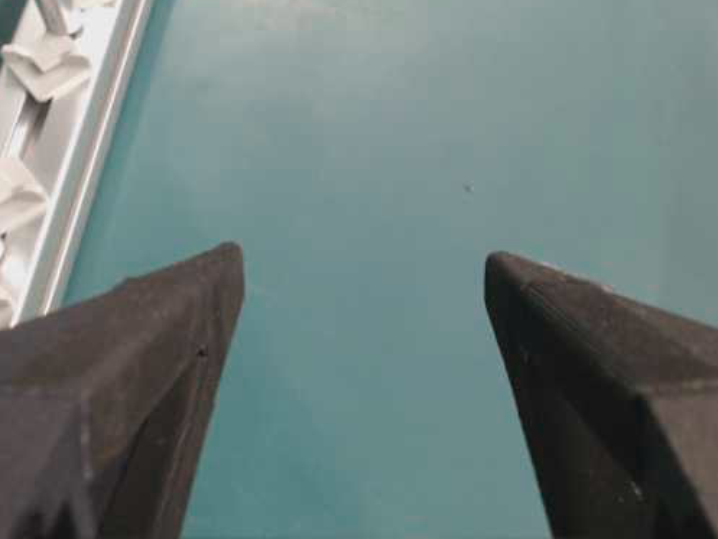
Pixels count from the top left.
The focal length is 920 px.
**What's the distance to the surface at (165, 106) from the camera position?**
304 mm

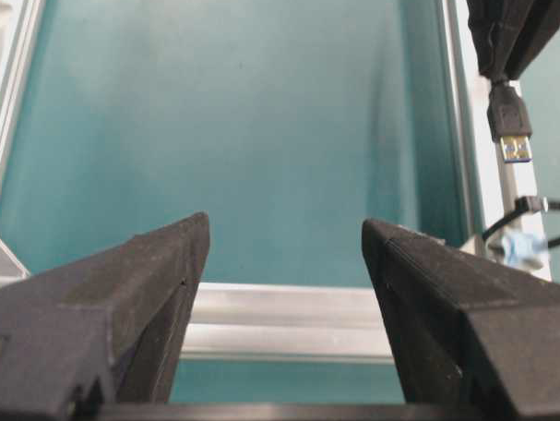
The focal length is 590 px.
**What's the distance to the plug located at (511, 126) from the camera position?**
229 mm

